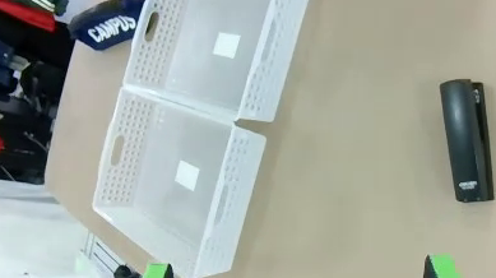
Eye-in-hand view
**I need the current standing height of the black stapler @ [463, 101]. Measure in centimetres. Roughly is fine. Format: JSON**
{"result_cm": 6}

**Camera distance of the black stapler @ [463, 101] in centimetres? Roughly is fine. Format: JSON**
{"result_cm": 41}

